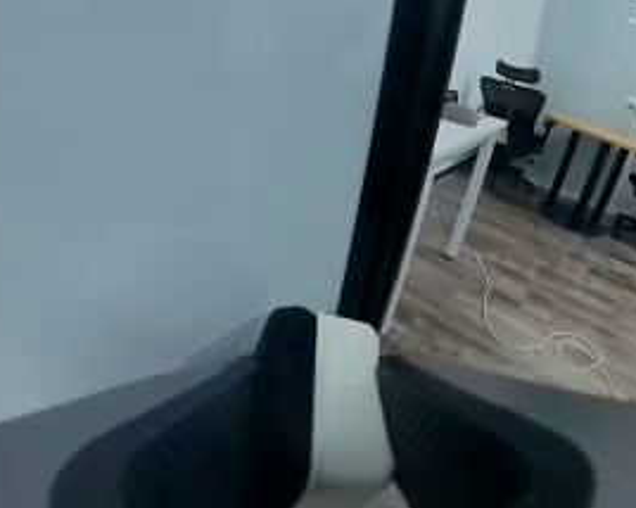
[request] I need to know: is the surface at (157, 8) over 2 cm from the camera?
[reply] Yes.
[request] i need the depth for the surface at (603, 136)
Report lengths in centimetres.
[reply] 204.3
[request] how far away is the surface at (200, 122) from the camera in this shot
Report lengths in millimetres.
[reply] 76
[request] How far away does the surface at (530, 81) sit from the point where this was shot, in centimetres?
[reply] 224.1
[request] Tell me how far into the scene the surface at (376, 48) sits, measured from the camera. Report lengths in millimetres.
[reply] 113
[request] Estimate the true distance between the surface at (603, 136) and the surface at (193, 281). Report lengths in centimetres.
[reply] 293.0
